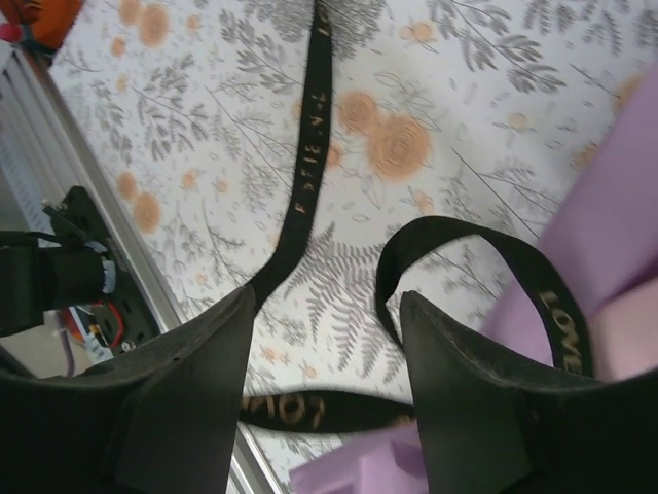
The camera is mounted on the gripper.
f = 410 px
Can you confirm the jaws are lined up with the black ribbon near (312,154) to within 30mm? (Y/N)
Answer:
N
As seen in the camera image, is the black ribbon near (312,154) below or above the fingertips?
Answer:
In the camera image, the black ribbon near (312,154) is above the fingertips.
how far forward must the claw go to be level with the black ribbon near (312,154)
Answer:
About 7.0in along the axis.
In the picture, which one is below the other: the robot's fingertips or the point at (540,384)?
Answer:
The point at (540,384) appears below the robot's fingertips in the picture.
